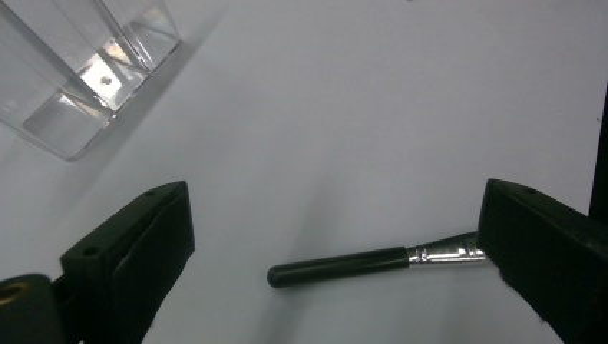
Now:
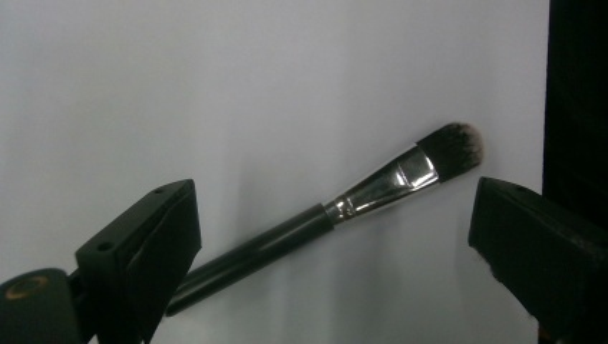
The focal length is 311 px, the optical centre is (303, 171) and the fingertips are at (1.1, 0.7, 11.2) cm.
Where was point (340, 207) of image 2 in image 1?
[418, 254]
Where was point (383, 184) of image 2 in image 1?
[451, 247]
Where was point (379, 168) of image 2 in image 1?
[450, 236]
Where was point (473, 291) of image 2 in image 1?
out of view
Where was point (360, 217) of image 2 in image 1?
[431, 265]
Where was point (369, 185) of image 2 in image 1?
[441, 245]
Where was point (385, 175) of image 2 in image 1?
[453, 242]
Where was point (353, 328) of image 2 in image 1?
out of view
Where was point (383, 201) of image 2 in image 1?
[450, 259]
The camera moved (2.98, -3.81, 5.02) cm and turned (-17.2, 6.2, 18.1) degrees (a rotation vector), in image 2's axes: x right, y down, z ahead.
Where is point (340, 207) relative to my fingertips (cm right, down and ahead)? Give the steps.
Same point in image 1: (418, 254)
Lens distortion: small
Corrected for the turn = (418, 254) rotated by (17.2, -6.2, -18.1) degrees = (384, 127)
Disparity in y = 127 − 207 = -80 px
Pixels from centre = 127 − 171 = -44 px
Depth = (focal length × move down − pixels from centre × move ahead) / disparity = (311 × (-3.81) − (-44) × 5.02) / (-80) = (-1184.91 − (-220.88)) / (-80) = -964.03 / (-80) = 12.1 cm
Right of the camera = (x − centre x) × depth / focal length = (340 − 303) × 12.1 / 311 = 1.4 cm
Down from the camera = (y − centre y) × depth / focal length = (207 − 171) × 12.1 / 311 = 1.4 cm
Offset = (right, down, depth) − fingertips = (1.4, 1.4, 12.1) − (1.1, 0.7, 11.2) = (0.3, 0.7, 0.9) cm
Would closing now pinch that exact spot? yes
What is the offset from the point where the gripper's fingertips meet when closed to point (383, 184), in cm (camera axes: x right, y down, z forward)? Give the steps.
Same point in image 1: (451, 247)
Lens distortion: small
Corrected for the turn = (451, 247) rotated by (17.2, -6.2, -18.1) degrees = (412, 110)
Disparity in y = 110 − 184 = -74 px
Pixels from centre = 110 − 171 = -61 px
Depth = (focal length × move down − pixels from centre × move ahead) / disparity = (311 × (-3.81) − (-61) × 5.02) / (-74) = (-1184.91 − (-306.22)) / (-74) = -878.69 / (-74) = 11.9 cm
Right of the camera = (x − centre x) × depth / focal length = (383 − 303) × 11.9 / 311 = 3.1 cm
Down from the camera = (y − centre y) × depth / focal length = (184 − 171) × 11.9 / 311 = 0.5 cm
Offset = (right, down, depth) − fingertips = (3.1, 0.5, 11.9) − (1.1, 0.7, 11.2) = (2.0, -0.2, 0.7) cm
Would closing now pinch that exact spot? maybe
